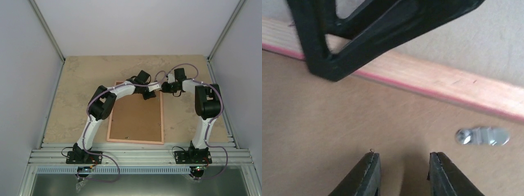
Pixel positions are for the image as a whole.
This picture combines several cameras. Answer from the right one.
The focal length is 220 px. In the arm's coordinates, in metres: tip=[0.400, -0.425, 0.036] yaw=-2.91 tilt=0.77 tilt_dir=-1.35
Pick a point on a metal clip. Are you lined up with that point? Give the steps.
Metal clip: pixel (482, 136)
Where the gripper would land if it went straight down: (404, 165)
Error right in the image ≈ 0.039 m
Error up in the image ≈ 0.013 m
Image right, in the arm's axes = (cos(yaw), sin(yaw)) = (cos(-2.91), sin(-2.91)) = (-0.973, -0.230)
Image up, in the arm's axes = (-sin(yaw), cos(yaw)) = (0.230, -0.973)
Move = error right × image right + error up × image up = 0.039 × (-0.973, -0.230) + 0.013 × (0.230, -0.973) = (-0.035, -0.022) m
New position = tip + move = (0.400, -0.425) + (-0.035, -0.022) = (0.365, -0.447) m
Length of the move = √((-0.035)² + (-0.022)²) = 0.041 m
Lined up (within 0.02 m)? 0.041 ≥ 0.02, so no
